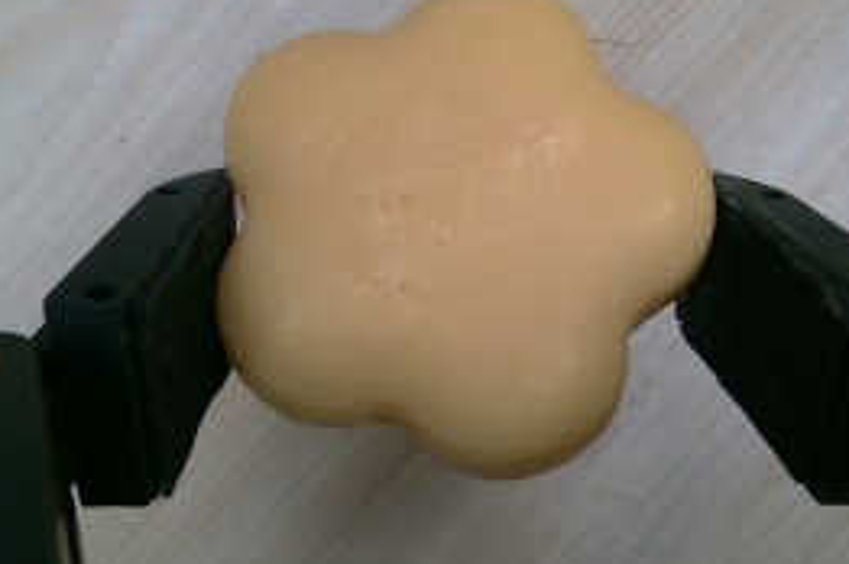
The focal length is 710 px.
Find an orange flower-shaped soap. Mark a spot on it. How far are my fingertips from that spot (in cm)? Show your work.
Where the fingertips would meet: pixel (481, 233), depth ≈ 11.2 cm
Orange flower-shaped soap: pixel (477, 196), depth ≈ 7.9 cm
Forward = object depth − fingertip depth = 7.9 − 11.2 = -3.3 cm
Right of the fingertips ≈ -0.3 cm
Down from the fingertips ≈ -0.5 cm
Total distance = √(forward² + right² + down²) = √((-3.3)² + (-0.3)² + (-0.5)²) = 3.4 cm
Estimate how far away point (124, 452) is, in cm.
7.1
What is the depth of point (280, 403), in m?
0.079
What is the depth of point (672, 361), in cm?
14.6
